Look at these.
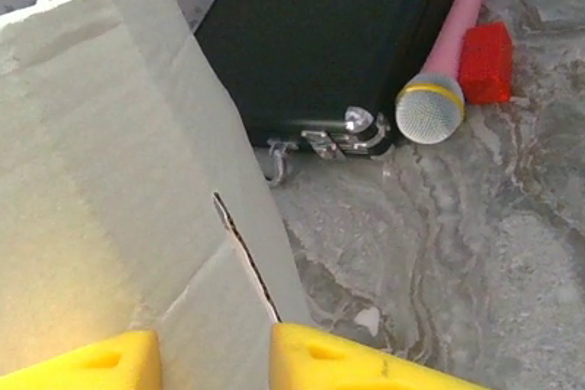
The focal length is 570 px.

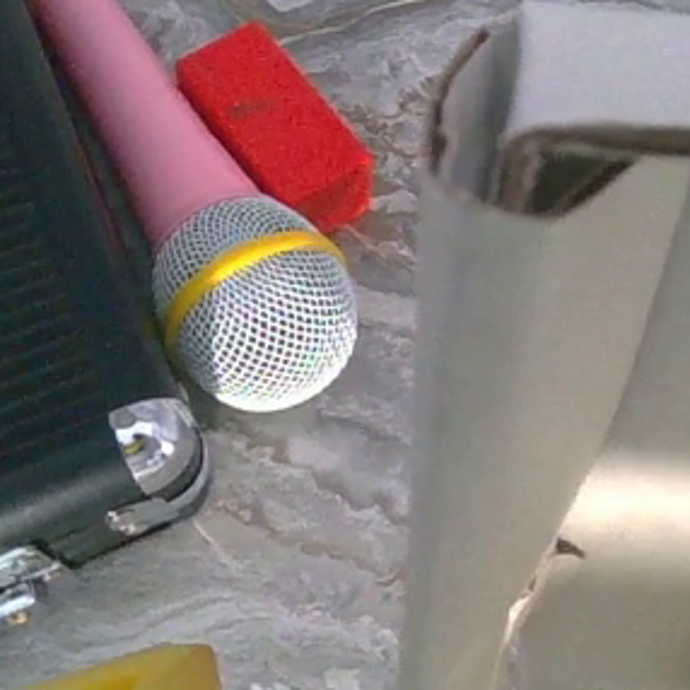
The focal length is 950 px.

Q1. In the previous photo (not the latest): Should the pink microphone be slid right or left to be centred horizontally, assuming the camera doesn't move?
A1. left

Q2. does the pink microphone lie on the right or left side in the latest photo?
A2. left

